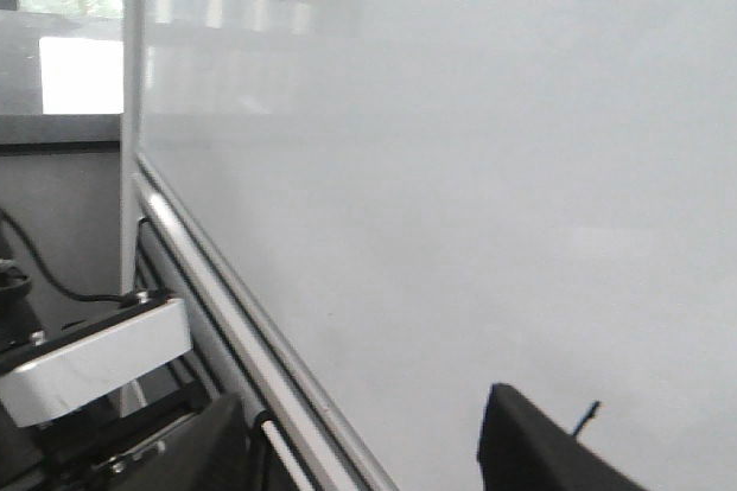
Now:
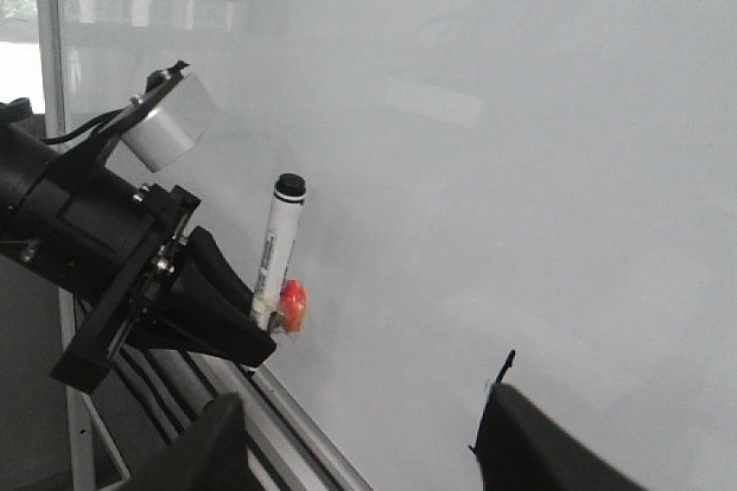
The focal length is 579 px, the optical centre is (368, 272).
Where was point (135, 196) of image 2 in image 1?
moved
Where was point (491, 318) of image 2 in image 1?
[571, 358]
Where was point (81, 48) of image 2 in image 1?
[158, 46]
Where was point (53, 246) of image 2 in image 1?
moved
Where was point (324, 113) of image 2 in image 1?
[396, 122]
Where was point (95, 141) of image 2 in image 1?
moved
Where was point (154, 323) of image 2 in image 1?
moved
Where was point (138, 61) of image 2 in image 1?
[211, 61]
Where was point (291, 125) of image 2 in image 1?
[360, 133]
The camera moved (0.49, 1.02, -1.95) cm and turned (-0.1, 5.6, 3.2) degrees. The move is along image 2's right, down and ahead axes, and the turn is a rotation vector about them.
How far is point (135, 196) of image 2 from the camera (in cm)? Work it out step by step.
Match in image 1: it moved, so can't triangulate
Estimated depth: about 29.1 cm
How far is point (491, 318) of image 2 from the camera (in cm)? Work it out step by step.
Match in image 1: (571, 358)
Lens distortion: small
With the camera's turn undone = (571, 358) rotated by (0.1, -5.6, -3.2) degrees = (514, 345)
Parallax in y = 345 - 318 = 27 px
Pixels from centre = 345 - 272 = 73 px
Depth = (focal length * move down - pixels from centre * move ahead) / parallax = (579 * 1.02 - 73 * (-1.95)) / 27 = (590.58 - (-142.35)) / 27 = 732.93 / 27 = 27.1 cm
